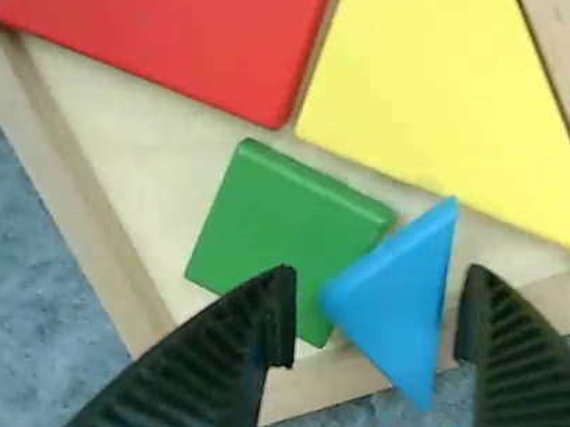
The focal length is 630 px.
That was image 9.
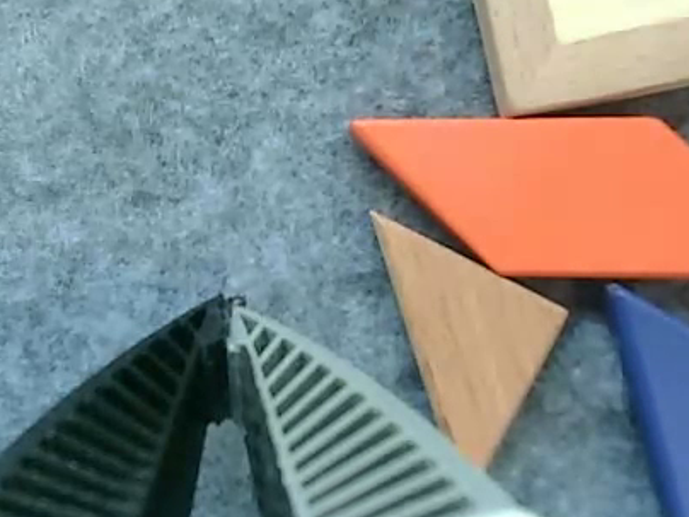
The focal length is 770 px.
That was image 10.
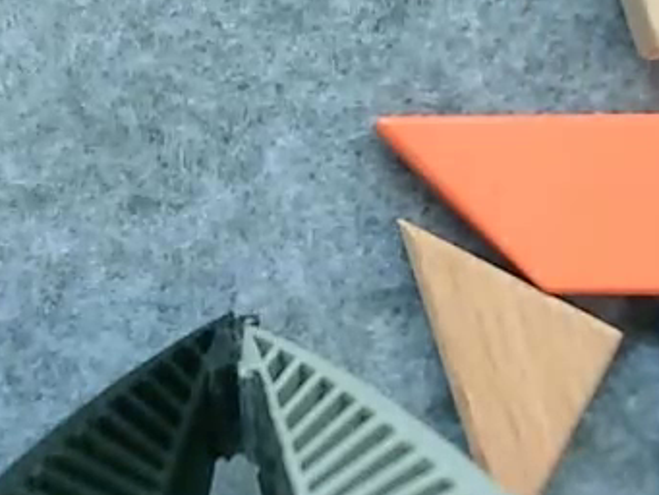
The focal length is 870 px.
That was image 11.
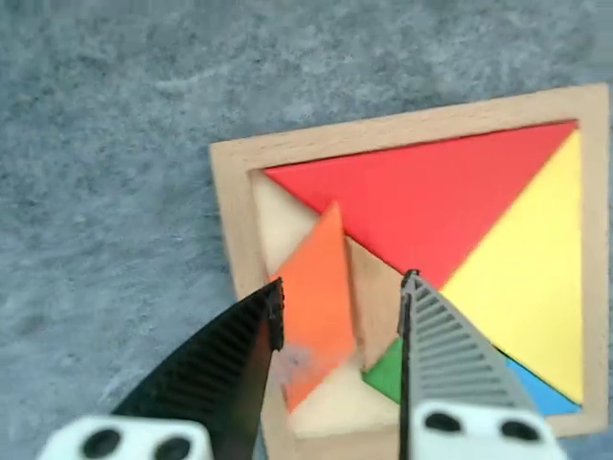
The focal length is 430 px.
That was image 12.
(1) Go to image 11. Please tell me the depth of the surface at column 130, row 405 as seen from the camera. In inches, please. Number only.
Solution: 4.2
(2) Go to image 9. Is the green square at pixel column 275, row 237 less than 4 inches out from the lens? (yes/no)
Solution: no
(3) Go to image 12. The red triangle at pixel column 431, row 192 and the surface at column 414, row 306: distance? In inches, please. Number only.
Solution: 1.6
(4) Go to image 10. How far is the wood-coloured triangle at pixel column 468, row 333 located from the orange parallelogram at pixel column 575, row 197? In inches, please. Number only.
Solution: 1.1
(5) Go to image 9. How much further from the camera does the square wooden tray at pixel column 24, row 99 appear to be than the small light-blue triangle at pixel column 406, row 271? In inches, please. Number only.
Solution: 1.1
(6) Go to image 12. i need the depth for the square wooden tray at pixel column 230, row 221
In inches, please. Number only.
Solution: 5.3
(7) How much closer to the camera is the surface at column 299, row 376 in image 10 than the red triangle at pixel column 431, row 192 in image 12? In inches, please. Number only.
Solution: 1.0
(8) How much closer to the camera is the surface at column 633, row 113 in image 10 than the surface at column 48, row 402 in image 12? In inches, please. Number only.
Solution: 1.0
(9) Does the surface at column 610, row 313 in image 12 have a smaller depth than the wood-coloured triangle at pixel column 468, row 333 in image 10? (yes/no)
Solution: no
